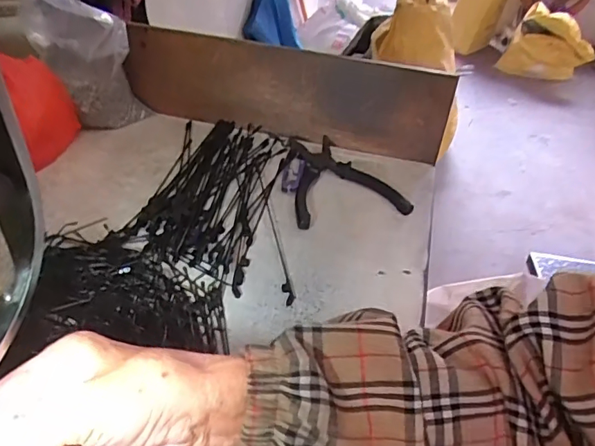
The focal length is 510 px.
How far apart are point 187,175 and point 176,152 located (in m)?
0.057

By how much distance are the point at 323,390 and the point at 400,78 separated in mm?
429

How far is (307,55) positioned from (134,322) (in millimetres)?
385

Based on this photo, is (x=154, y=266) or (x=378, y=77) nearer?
(x=154, y=266)

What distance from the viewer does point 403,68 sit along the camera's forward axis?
0.588 m

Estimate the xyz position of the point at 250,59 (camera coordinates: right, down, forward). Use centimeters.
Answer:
(-5.7, -19.7, 60.9)

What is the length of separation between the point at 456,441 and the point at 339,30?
8.049 feet

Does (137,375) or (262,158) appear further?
(262,158)

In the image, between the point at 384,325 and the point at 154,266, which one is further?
the point at 154,266

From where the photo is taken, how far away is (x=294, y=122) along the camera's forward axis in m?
0.646

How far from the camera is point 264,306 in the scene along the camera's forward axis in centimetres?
41.7

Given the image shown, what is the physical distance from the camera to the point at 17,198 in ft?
0.813

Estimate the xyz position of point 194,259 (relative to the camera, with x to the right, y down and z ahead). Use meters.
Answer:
(-0.093, 0.033, 0.457)

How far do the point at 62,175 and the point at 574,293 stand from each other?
502mm

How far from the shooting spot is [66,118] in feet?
1.949

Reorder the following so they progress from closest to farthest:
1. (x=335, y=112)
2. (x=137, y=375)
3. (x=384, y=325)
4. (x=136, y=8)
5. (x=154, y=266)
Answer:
1. (x=137, y=375)
2. (x=384, y=325)
3. (x=154, y=266)
4. (x=335, y=112)
5. (x=136, y=8)

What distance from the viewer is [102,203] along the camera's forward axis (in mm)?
512

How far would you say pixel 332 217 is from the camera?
1.743 feet

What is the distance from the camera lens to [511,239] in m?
1.869

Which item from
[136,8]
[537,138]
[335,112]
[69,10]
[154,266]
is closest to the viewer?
[154,266]

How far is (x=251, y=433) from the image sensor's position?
0.837 ft

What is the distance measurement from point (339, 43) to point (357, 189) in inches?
85.11

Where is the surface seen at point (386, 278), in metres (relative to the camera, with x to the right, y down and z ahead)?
(0.081, 0.051, 0.459)
